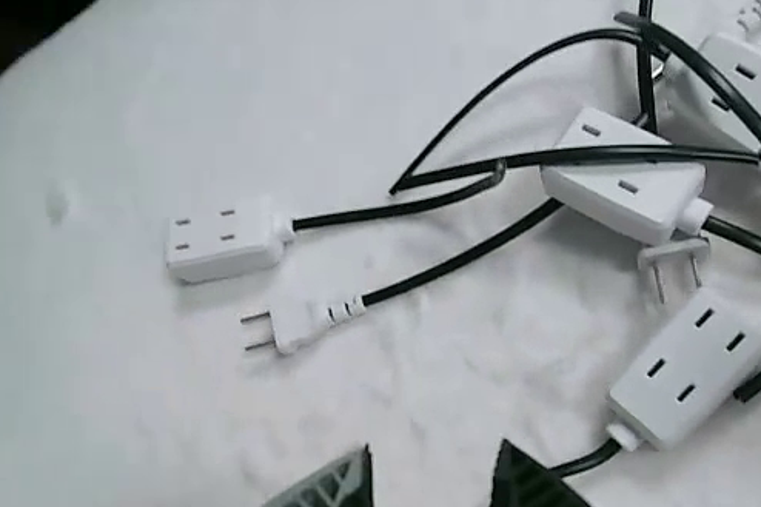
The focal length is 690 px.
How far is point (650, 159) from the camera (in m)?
0.230
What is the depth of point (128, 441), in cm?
30.8
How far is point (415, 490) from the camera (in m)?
0.257
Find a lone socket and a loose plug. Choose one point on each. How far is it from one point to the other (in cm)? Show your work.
Lone socket: pixel (230, 241), depth ≈ 29.4 cm
Loose plug: pixel (291, 325), depth ≈ 28.5 cm
Gap across the image ≈ 4.5 cm
Depth gap = 29.4 - 28.5 = 0.9 cm
Total distance = sqrt(gap across the image^2 + depth gap^2) = sqrt(4.5^2 + 0.9^2) = 4.6 cm
